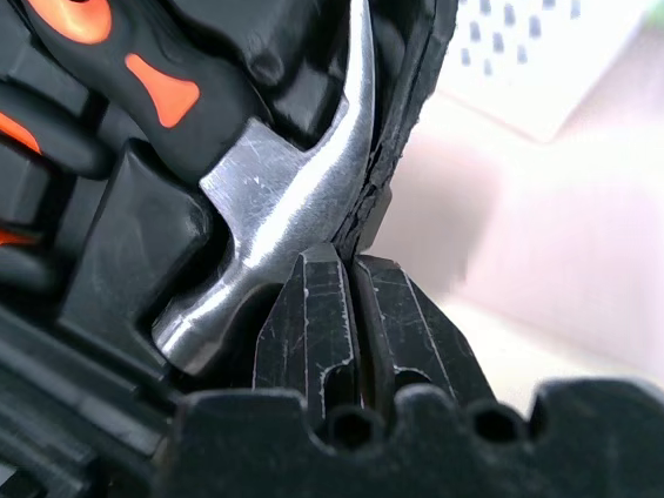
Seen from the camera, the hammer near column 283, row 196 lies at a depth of 12.2 cm.
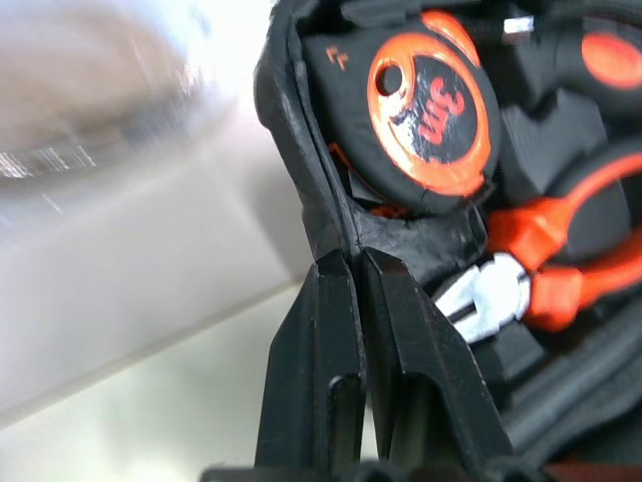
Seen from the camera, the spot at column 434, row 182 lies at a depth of 10.6 cm.
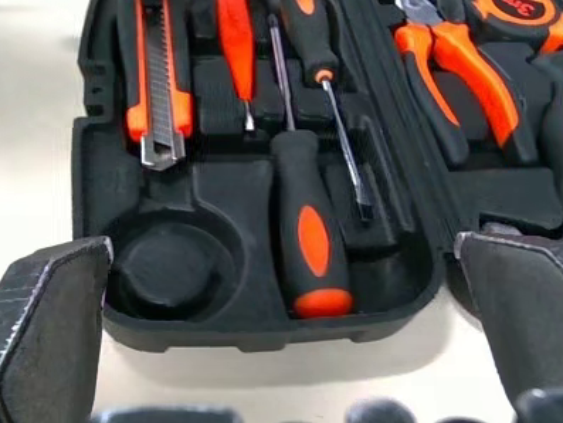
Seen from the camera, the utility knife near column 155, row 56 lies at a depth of 27.0 cm.
